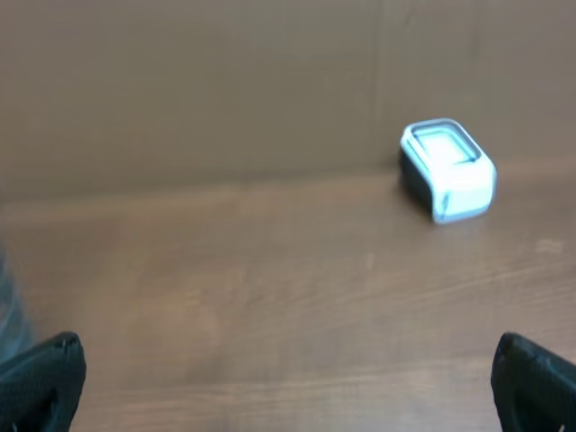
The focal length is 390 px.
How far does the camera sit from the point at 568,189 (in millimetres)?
557

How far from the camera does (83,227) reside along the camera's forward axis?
0.568m

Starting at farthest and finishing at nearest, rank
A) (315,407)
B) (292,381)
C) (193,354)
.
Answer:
(193,354)
(292,381)
(315,407)

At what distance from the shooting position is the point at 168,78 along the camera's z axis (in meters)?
0.575

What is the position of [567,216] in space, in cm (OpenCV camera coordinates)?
(36.0, 0.1, 50.3)

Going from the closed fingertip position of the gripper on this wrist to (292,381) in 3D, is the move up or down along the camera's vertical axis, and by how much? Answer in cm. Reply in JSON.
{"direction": "down", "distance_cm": 10.8}

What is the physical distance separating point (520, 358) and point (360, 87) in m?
0.561

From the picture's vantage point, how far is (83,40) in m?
0.544

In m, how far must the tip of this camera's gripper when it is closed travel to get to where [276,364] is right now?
0.274

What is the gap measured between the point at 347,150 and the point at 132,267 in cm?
37.5

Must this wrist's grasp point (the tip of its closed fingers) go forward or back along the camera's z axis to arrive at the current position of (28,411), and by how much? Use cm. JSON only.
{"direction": "back", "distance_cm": 2.0}

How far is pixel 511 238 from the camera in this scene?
474mm

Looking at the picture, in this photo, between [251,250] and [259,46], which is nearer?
[251,250]

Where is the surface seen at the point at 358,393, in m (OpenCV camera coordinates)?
(0.058, 0.147, 0.322)

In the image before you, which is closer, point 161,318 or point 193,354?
point 193,354

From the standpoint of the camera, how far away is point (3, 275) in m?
0.263

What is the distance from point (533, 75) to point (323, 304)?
0.489m

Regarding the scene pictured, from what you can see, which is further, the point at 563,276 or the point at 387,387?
the point at 563,276

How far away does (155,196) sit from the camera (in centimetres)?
63.3

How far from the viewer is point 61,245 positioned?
53.3cm

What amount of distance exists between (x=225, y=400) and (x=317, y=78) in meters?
0.453

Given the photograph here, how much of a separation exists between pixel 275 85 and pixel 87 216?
35.1 cm

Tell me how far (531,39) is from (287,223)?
44.2 centimetres

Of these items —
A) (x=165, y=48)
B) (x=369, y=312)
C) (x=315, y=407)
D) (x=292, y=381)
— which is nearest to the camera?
(x=315, y=407)

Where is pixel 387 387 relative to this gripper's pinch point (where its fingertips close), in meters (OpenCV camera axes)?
(0.084, 0.109, 0.229)

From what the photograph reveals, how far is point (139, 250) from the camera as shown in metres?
0.511

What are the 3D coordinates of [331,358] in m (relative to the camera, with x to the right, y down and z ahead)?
(0.039, 0.128, 0.351)
